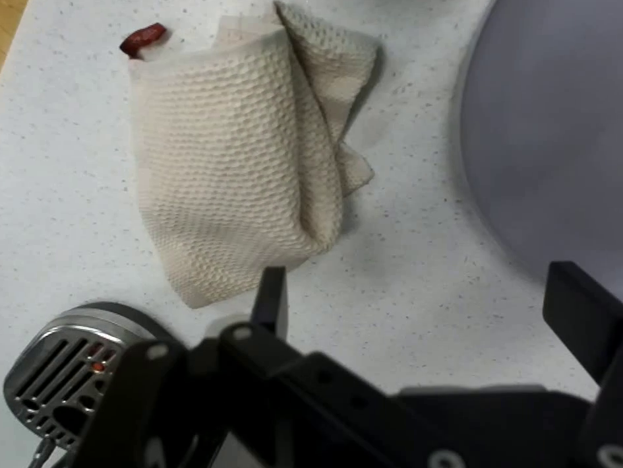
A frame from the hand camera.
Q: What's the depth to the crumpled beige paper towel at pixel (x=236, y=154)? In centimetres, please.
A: The distance from the camera to the crumpled beige paper towel at pixel (x=236, y=154) is 25.7 centimetres.
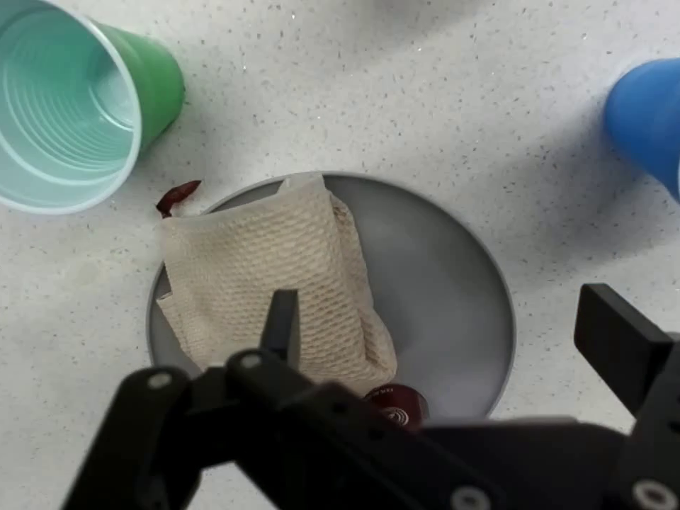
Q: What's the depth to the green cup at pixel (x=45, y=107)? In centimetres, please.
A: The distance from the camera to the green cup at pixel (x=45, y=107) is 27.8 centimetres.
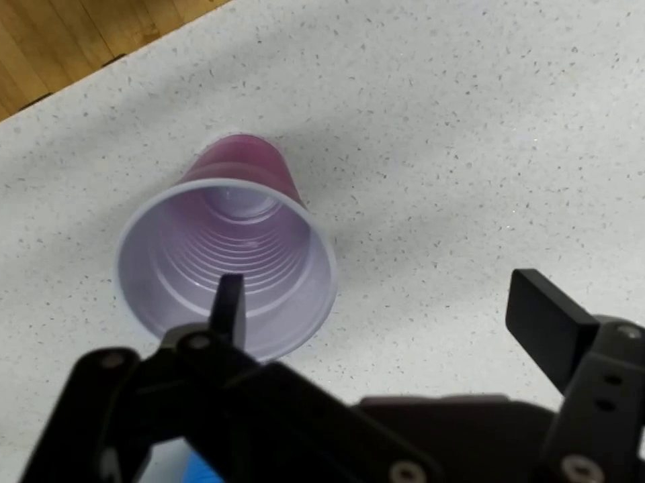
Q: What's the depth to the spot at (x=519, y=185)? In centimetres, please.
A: The distance from the camera to the spot at (x=519, y=185) is 32.3 centimetres.
